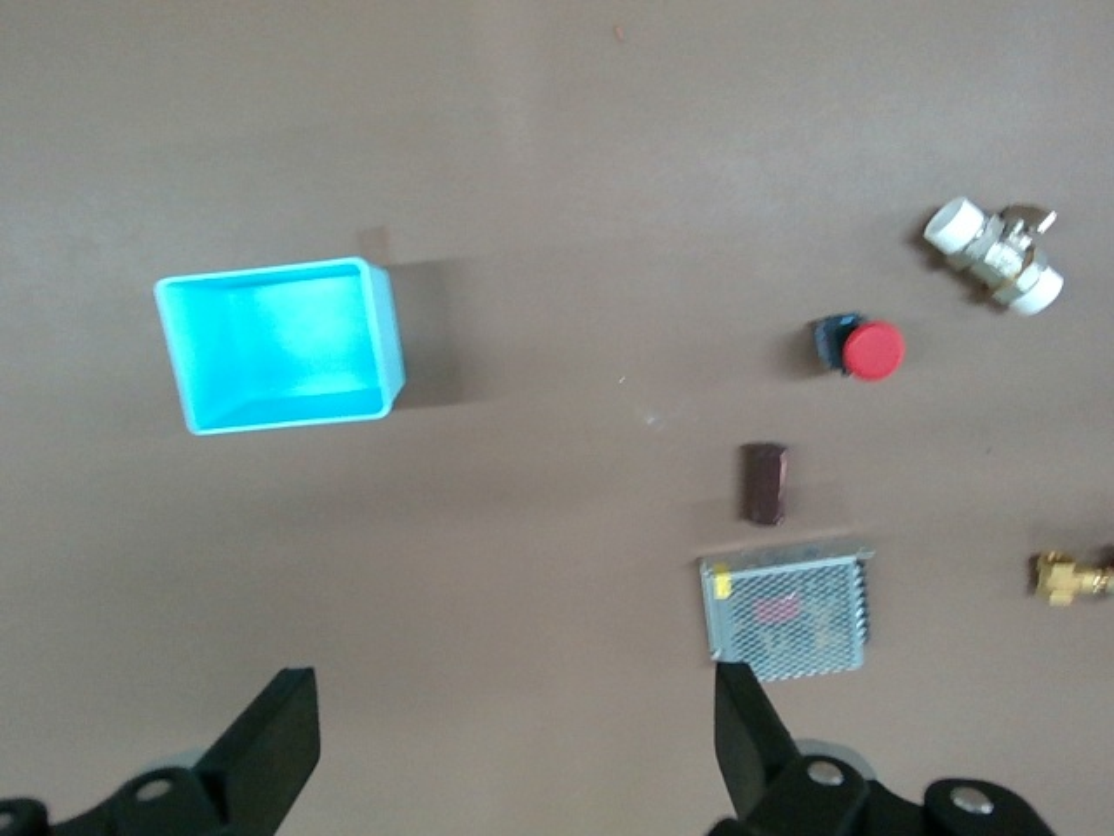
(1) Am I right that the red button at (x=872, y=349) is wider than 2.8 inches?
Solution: Nope
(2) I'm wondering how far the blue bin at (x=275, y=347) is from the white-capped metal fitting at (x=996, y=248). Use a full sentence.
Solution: The straight-line distance between the white-capped metal fitting at (x=996, y=248) and the blue bin at (x=275, y=347) is 20.8 inches.
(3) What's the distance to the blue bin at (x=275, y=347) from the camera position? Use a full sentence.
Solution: In this image, the depth of the blue bin at (x=275, y=347) is roughly 20.6 inches.
